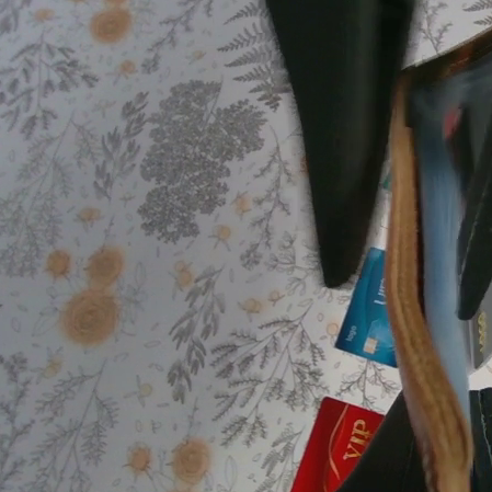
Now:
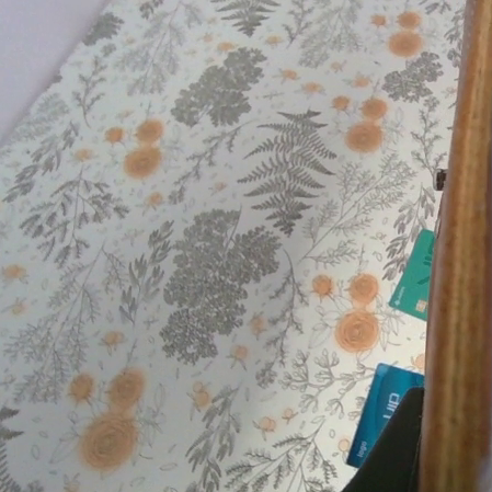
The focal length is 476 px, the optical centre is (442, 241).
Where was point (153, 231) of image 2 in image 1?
[126, 103]
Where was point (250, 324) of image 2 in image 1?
[233, 204]
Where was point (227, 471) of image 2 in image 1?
[212, 350]
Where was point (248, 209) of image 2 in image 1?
[229, 81]
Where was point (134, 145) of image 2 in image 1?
[100, 5]
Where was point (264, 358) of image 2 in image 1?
[249, 239]
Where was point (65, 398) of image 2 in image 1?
[42, 273]
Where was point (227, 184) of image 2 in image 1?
[206, 53]
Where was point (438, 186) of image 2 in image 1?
hidden
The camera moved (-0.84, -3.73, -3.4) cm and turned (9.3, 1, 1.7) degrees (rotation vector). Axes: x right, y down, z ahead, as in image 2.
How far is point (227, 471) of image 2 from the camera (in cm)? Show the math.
Match in image 1: (212, 350)
Lens distortion: small
Corrected for the turn = (212, 350) rotated by (-9.3, -1, -1.7) degrees = (194, 444)
Parallax in x = 194 - 227 = -33 px
Pixels from centre = 194 - 442 = -248 px
Depth = (focal length · move right - pixels from centre · move ahead) / parallax = (476 · (-0.84) - (-248) · (-3.4)) / (-33) = (-399.84 - 843.2) / (-33) = -1243.04 / (-33) = 37.7 cm
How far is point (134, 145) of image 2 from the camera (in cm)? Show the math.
Match in image 1: (100, 5)
Lens distortion: too large to triangulate
Estimated depth ≈ 51.5 cm
